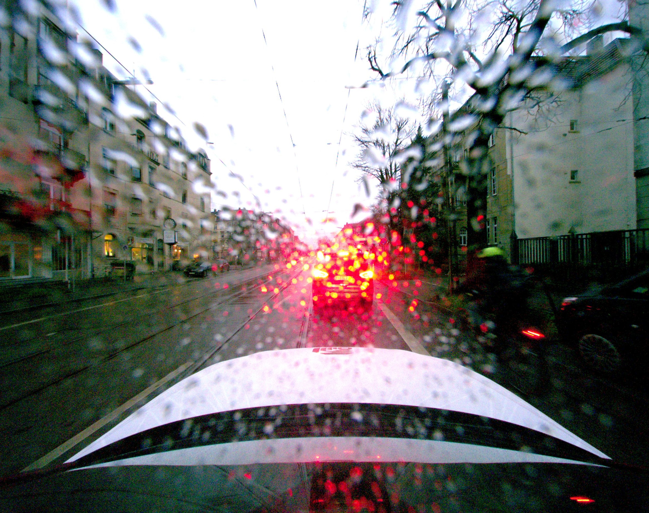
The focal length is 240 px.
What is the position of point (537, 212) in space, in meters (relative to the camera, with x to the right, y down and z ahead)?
(15.91, -3.24, 18.54)

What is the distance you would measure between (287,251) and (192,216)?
19523mm

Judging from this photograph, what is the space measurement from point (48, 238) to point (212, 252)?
16.6 meters

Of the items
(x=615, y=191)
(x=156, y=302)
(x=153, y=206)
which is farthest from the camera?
(x=153, y=206)

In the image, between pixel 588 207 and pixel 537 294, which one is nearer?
pixel 537 294

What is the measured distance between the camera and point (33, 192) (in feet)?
48.8

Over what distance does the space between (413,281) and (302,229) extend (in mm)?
36812

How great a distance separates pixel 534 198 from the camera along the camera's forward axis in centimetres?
1854

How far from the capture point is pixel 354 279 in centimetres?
678

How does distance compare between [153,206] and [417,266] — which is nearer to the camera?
[417,266]

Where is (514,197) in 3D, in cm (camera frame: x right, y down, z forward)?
(1404, -429, 1834)

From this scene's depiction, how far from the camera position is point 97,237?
19254 mm

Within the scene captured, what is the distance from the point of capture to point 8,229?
13646mm

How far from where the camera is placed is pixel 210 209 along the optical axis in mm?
39737

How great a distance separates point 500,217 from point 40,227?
104 feet

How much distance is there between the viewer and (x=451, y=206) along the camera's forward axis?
8.17m

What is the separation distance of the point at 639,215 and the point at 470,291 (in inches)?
569

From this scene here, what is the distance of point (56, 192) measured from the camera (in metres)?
17.0

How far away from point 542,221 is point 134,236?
34.5m

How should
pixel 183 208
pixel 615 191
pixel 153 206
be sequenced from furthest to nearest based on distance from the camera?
pixel 183 208, pixel 153 206, pixel 615 191

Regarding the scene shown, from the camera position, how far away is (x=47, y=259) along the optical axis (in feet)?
51.3

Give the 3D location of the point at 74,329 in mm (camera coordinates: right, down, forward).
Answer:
(-5907, 1709, 5629)
